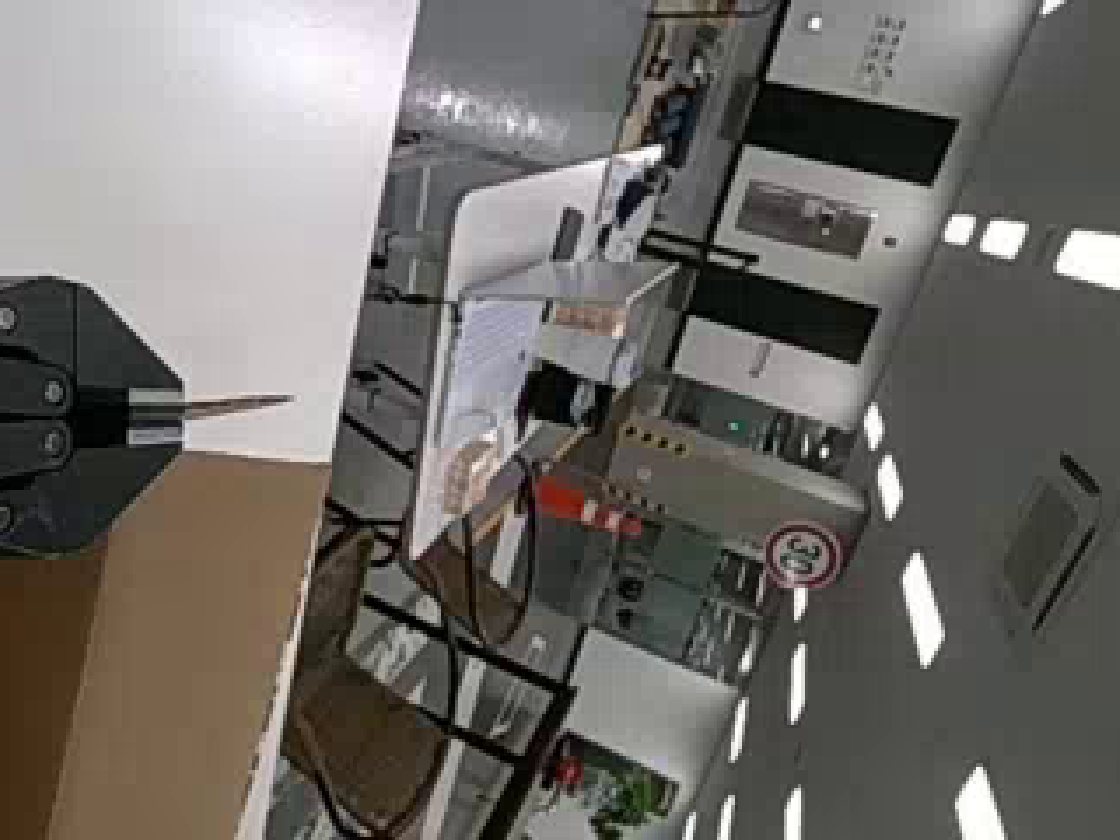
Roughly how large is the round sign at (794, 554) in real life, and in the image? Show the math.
True span ≈ 43.1 cm
Edges: (768, 554), (841, 554)
Span in pixels = 841 - 768 = 73 px
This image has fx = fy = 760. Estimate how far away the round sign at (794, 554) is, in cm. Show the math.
Depth = focal length * true span / span in pixels = 760 * 43.1 / 73 = 448.7 cm
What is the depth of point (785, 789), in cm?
703.4
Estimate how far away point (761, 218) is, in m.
10.03
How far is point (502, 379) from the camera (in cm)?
132.7
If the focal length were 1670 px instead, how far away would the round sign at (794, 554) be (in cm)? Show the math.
Depth = focal length * true span / span in pixels = 1670 * 43.1 / 73 = 986.0 cm
